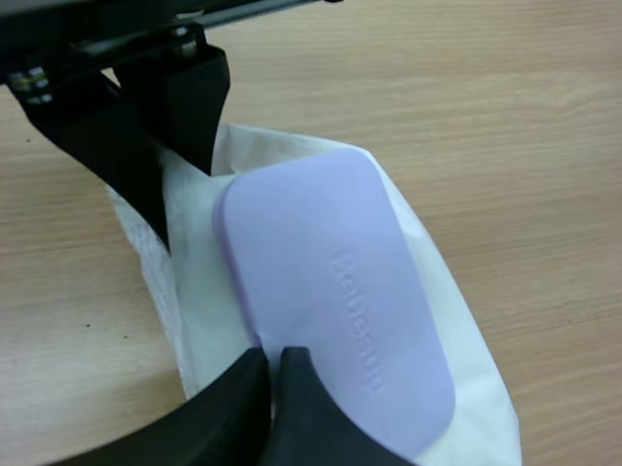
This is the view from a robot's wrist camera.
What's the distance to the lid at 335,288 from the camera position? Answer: about 5.1 inches
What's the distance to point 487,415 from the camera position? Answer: about 6.0 inches
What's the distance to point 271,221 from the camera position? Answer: about 4.8 inches
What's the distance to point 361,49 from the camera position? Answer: about 9.9 inches
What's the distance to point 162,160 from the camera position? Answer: about 5.5 inches
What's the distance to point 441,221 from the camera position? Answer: about 9.5 inches
